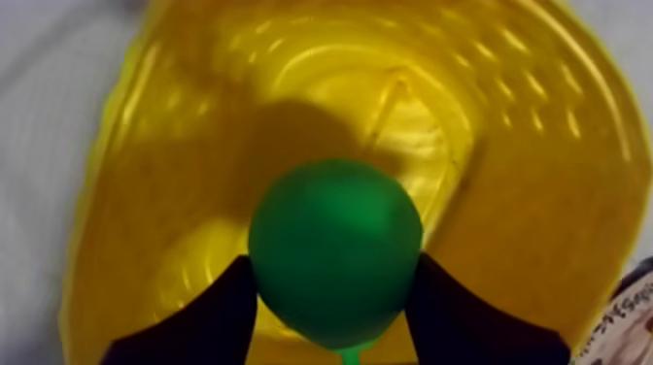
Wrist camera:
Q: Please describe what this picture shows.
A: A gripper with dark fingers holds a smooth, rounded green object above a yellow plastic container that rests on a pale surface.
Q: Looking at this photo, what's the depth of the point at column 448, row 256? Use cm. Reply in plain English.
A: Approximately 20.0 cm.
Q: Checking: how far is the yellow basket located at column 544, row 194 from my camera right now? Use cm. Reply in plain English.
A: 15.0 cm from the camera.
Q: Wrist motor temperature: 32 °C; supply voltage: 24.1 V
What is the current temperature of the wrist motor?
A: The wrist motor temperature is 32 °C.
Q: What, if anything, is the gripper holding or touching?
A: A rounded green object
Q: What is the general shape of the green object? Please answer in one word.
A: Round
